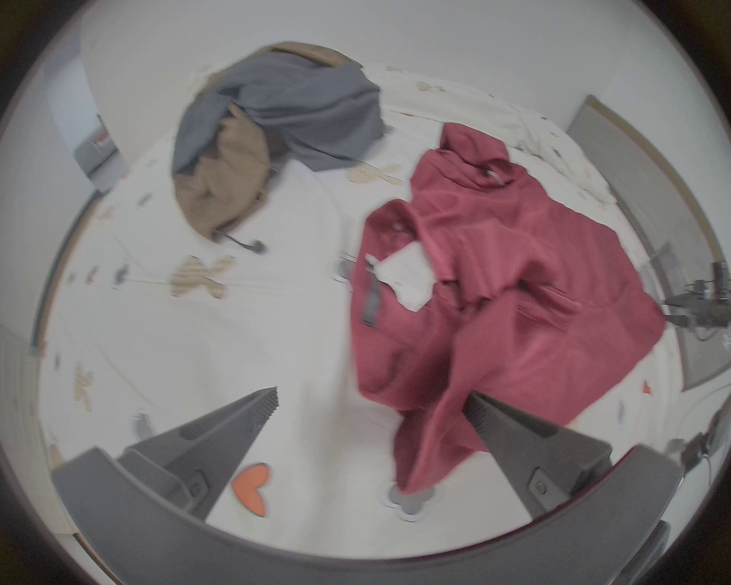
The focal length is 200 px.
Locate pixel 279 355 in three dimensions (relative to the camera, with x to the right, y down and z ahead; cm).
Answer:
(-6.7, 4.9, 14.2)

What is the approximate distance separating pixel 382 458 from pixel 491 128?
0.722m

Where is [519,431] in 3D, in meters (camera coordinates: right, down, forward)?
(0.049, 0.044, 0.044)

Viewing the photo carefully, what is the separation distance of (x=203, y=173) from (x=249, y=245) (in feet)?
0.549

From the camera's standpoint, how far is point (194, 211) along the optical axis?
18.4 centimetres

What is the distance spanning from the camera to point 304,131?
0.205m

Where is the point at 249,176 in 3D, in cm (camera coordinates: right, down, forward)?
(-14.1, -14.4, 19.9)

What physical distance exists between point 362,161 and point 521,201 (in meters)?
0.261

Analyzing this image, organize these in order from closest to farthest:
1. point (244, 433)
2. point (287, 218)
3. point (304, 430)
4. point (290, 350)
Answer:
1. point (244, 433)
2. point (304, 430)
3. point (290, 350)
4. point (287, 218)

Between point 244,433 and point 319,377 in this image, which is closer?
point 244,433

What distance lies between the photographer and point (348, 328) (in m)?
0.140

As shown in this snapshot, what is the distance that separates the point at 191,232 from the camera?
192 millimetres

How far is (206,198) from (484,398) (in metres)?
0.341

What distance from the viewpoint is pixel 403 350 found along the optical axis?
0.474 ft

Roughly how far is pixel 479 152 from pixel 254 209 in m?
0.316

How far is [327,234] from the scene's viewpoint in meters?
0.191

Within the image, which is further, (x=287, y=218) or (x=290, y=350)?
(x=287, y=218)

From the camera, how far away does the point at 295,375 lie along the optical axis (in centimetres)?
13.7

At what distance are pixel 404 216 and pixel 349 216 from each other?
0.067 metres

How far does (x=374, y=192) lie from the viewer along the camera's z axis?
233 millimetres

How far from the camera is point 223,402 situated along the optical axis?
0.398 ft

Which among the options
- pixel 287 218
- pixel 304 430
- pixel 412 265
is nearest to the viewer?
pixel 304 430

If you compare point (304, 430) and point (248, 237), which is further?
point (248, 237)
